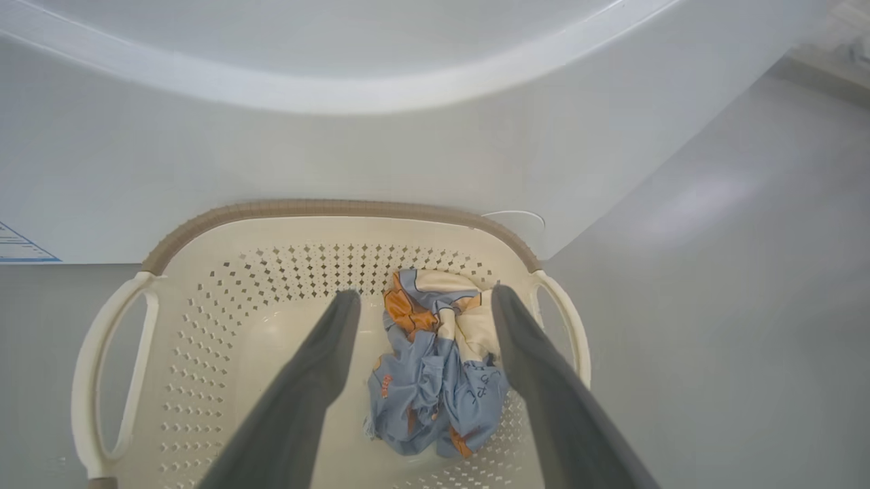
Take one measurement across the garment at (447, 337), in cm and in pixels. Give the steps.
Real span ≈ 14.3 cm
Edges: (426, 447), (459, 276)
Apparent span = √((459 - 426)² + (447 - 276)²) = 174 px
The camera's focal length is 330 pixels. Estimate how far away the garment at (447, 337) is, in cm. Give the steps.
Distance = focal length · real span / apparent span = 330 · 14.3 / 174 = 27.1 cm
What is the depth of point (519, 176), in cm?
25.4
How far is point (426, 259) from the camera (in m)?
0.30
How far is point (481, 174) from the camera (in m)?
0.25
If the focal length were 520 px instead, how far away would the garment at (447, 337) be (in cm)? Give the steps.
Distance = focal length · real span / apparent span = 520 · 14.3 / 174 = 42.7 cm
